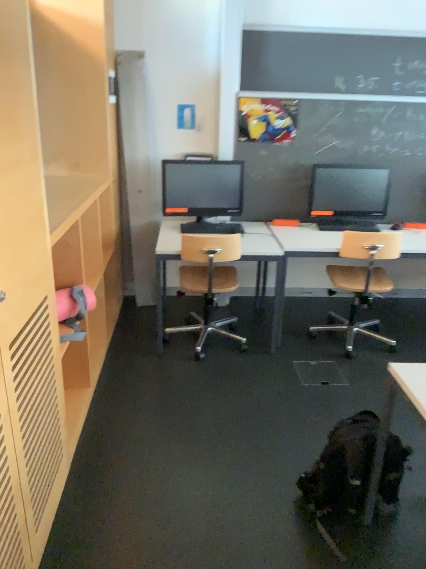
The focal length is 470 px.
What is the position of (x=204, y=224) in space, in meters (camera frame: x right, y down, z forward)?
(-0.05, -0.35, 3.06)

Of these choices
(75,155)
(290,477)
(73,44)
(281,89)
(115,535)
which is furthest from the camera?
(281,89)

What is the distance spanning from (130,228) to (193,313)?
3.00 feet

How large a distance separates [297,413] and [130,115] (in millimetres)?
2493

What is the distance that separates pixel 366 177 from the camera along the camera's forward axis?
3.46 meters

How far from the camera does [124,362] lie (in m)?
3.07

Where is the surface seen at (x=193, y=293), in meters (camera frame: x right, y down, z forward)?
(-0.13, 0.10, 3.24)

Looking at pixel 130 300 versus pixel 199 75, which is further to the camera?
pixel 130 300

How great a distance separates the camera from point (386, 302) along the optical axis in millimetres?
3957

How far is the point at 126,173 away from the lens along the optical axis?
148 inches

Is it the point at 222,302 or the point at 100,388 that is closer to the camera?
the point at 100,388

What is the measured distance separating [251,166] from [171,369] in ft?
5.35

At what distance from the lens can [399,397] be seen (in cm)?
193

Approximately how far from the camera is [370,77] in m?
3.52

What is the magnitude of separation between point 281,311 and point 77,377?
188 centimetres

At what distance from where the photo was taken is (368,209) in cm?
352

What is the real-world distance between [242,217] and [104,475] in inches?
86.2

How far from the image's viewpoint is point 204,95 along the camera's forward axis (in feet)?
11.9

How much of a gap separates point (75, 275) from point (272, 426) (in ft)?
4.42

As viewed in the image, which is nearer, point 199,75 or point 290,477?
point 290,477

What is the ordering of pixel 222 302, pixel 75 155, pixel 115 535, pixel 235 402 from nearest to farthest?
pixel 115 535 < pixel 235 402 < pixel 75 155 < pixel 222 302

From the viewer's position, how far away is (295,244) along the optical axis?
3.18m

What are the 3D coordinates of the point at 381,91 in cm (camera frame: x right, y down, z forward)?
(126, -139, 353)
